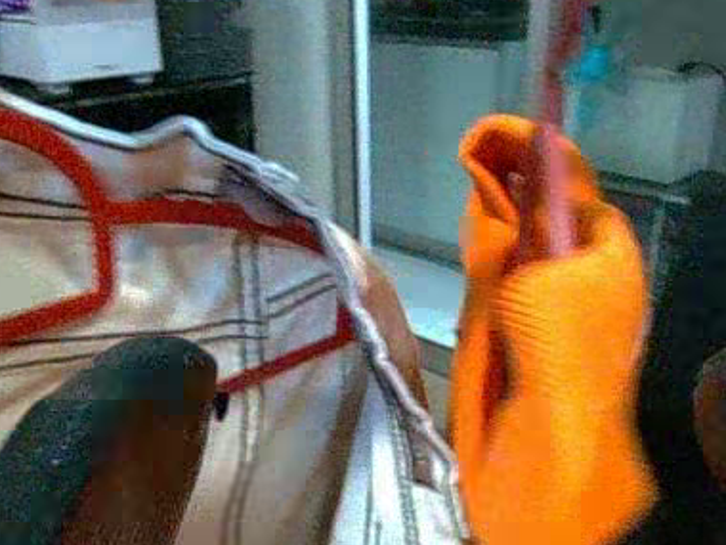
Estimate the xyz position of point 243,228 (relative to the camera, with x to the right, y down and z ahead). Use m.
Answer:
(-0.039, -0.014, 0.252)

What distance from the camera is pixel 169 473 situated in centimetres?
8.8

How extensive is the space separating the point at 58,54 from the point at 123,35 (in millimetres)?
96

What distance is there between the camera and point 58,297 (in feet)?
0.692

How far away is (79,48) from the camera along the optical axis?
41.39 inches

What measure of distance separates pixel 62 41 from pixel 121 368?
1064 millimetres

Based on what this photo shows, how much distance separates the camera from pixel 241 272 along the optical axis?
10.08 inches

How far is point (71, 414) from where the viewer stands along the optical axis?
2.95 inches

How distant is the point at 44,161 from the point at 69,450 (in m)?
0.147

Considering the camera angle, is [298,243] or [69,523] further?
[298,243]

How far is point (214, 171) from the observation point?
0.233 metres

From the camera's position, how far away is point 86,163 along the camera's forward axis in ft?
0.675

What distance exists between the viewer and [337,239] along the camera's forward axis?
25.1 cm

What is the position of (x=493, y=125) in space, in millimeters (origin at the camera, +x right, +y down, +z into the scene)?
(40, -46, 241)

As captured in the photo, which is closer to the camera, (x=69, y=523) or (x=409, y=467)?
(x=69, y=523)

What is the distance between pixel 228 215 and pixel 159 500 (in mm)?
167

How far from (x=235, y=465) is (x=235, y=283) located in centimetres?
6.5

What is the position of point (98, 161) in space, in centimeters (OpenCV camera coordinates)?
(-7.1, -2.9, 20.8)

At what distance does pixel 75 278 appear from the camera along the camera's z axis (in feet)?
0.705
